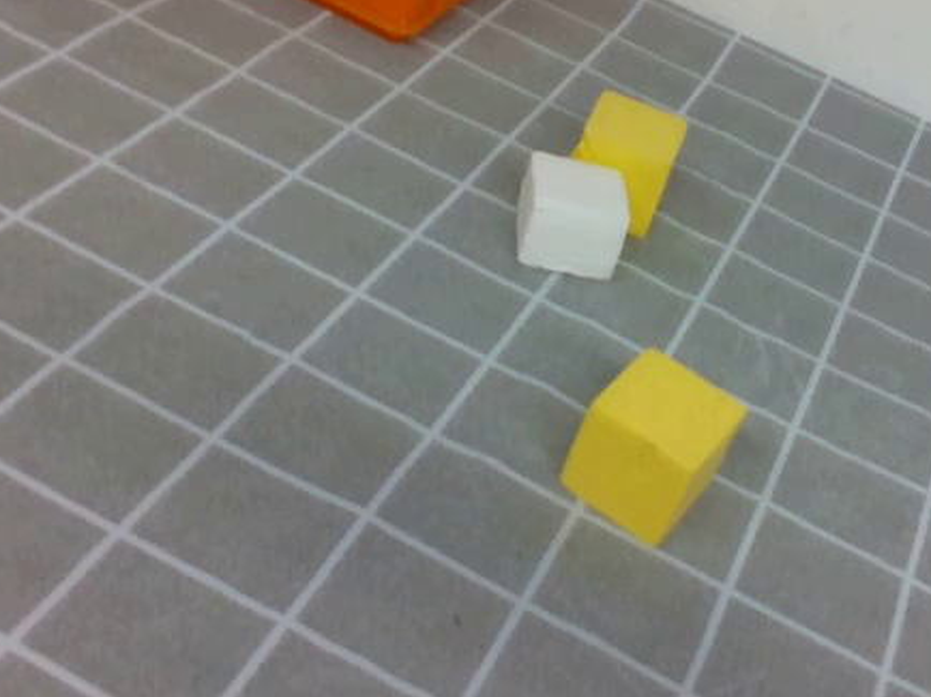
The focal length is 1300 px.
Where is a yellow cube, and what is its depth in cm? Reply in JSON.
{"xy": [657, 434], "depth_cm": 35.9}
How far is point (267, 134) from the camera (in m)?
0.468
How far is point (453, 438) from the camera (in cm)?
38.4
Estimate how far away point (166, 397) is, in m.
0.364
